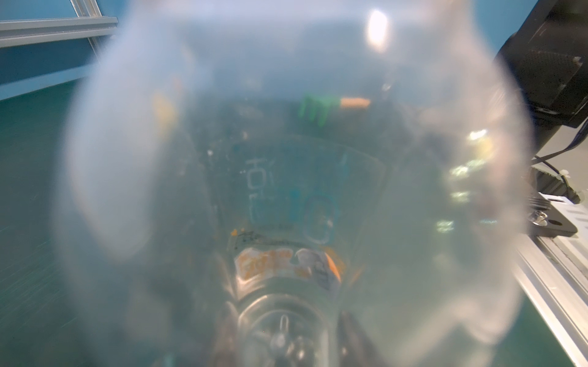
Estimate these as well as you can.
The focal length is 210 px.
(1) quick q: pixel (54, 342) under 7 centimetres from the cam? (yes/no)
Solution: no
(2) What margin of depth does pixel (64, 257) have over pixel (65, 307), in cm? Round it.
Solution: 2
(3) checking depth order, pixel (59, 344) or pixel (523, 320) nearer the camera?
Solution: pixel (59, 344)
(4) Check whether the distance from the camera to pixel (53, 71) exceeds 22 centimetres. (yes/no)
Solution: yes
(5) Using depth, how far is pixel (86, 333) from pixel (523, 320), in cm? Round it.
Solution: 27
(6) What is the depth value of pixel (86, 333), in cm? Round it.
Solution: 11
